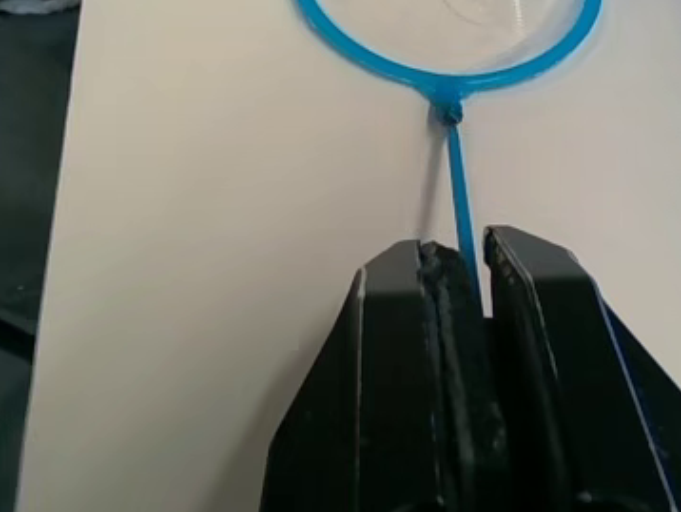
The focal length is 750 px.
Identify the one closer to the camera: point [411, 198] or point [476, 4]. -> point [411, 198]
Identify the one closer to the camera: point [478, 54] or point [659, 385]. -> point [659, 385]
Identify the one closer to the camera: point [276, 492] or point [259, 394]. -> point [276, 492]
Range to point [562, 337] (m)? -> 0.067
